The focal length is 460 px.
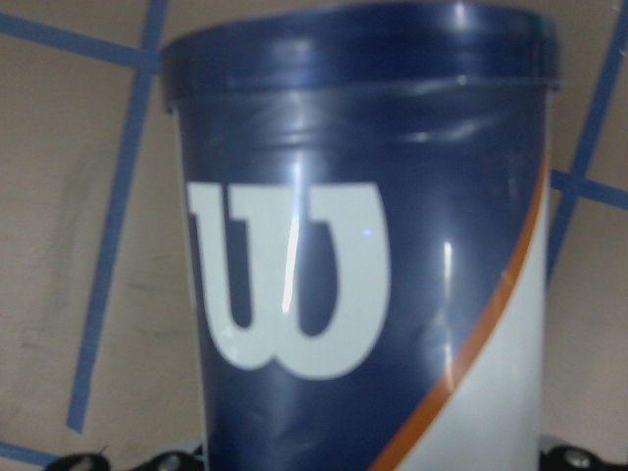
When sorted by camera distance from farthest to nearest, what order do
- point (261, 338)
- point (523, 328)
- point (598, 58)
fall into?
1. point (598, 58)
2. point (523, 328)
3. point (261, 338)

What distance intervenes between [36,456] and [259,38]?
28.4 cm

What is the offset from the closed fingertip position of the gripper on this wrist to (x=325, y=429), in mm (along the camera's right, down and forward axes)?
(-9, -3, -31)

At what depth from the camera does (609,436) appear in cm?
27.6

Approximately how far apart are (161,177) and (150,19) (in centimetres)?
7.9

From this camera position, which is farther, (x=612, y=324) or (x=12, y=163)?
(x=612, y=324)

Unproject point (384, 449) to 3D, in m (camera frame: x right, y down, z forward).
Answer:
(0.020, 0.063, 0.134)

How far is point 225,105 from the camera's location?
11.2 centimetres

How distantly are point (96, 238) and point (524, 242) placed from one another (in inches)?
8.37

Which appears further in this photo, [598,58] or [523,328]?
[598,58]

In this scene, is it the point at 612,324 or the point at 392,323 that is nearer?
the point at 392,323

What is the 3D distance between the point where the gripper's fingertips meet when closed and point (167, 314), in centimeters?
13.7

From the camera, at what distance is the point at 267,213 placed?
11.6 centimetres

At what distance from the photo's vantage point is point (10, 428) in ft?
0.874

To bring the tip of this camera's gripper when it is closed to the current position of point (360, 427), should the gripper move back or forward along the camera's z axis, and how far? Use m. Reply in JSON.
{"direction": "back", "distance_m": 0.027}

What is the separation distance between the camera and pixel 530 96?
0.135m

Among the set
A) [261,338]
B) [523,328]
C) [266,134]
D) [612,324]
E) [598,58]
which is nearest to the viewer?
[266,134]

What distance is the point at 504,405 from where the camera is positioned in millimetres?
149

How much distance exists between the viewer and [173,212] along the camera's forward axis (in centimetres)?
24.7

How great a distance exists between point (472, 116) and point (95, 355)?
0.804ft

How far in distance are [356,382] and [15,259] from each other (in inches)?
8.43

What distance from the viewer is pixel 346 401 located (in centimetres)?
13.2

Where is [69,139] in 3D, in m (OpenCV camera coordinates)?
(-0.130, -0.051, 0.239)

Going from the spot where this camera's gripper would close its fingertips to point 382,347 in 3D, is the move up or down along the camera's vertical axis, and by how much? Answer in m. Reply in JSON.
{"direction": "up", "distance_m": 0.026}

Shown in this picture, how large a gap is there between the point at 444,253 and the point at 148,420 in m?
0.226

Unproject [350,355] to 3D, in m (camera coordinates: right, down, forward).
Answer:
(0.010, 0.034, 0.131)

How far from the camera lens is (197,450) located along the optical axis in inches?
4.58
